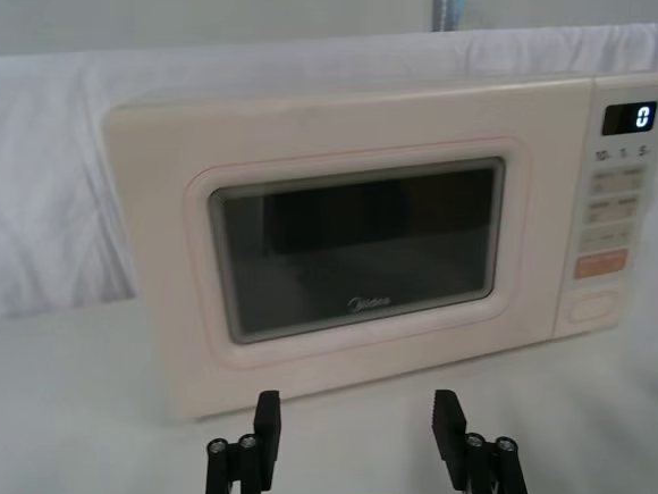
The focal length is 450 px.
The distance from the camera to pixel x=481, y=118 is 0.324 m.
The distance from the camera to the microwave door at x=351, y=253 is 0.347 m.
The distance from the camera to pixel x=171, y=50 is 0.579 m.
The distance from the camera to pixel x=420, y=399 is 0.386 m.
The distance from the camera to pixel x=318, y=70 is 0.616 m.
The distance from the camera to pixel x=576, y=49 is 0.720 m.
